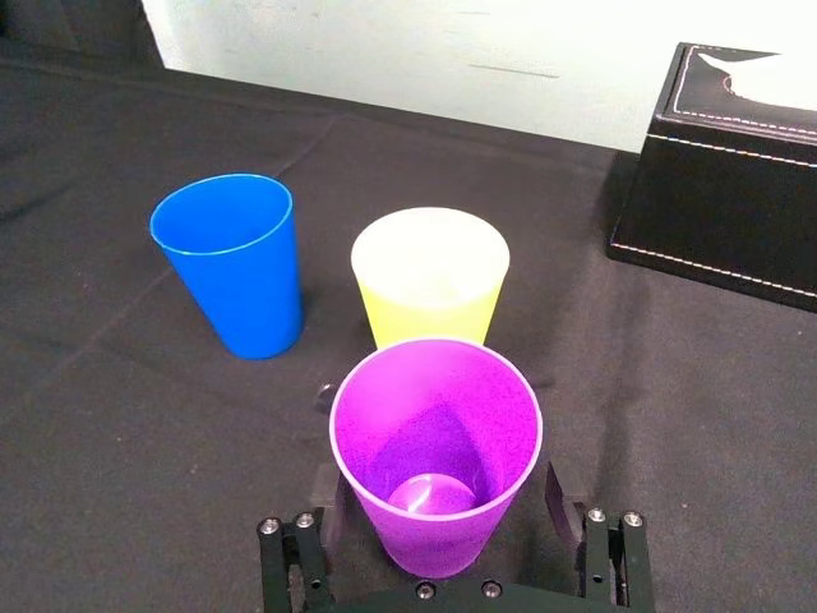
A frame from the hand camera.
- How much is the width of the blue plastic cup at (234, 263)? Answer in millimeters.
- 59 millimeters
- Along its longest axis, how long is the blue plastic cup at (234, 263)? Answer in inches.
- Maybe 3.6 inches.
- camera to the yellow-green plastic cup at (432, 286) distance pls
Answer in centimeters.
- The camera is 24.6 centimeters from the yellow-green plastic cup at (432, 286).
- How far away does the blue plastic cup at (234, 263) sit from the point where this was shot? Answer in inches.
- Maybe 8.5 inches.
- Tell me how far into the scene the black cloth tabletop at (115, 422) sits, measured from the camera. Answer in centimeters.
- 24.8 centimeters or so.
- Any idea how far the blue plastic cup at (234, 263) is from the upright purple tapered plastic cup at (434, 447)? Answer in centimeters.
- The distance is about 11.6 centimeters.
